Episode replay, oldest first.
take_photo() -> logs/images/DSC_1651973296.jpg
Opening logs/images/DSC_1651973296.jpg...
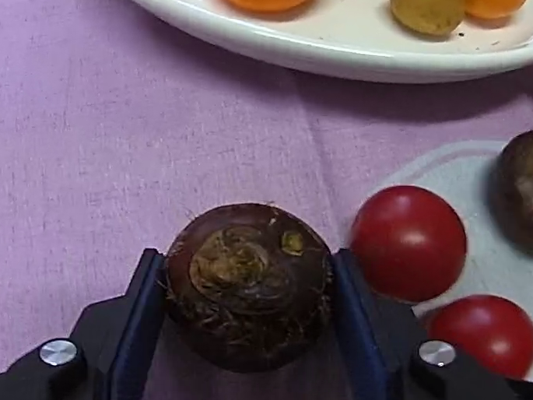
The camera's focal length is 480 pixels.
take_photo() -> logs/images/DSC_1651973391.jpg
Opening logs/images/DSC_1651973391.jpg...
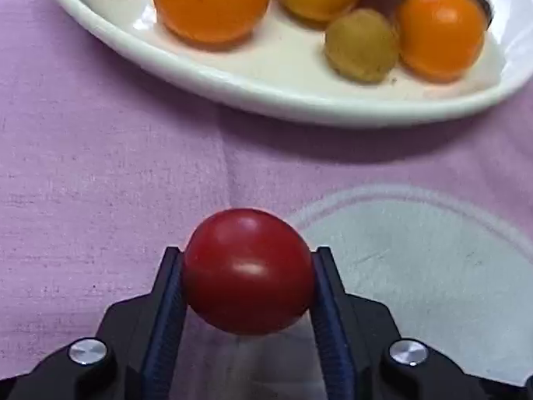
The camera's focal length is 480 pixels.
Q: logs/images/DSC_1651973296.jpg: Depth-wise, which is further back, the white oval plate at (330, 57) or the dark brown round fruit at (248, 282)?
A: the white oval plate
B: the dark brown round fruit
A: A
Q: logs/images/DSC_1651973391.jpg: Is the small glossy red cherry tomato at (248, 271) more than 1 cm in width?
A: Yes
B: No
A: A
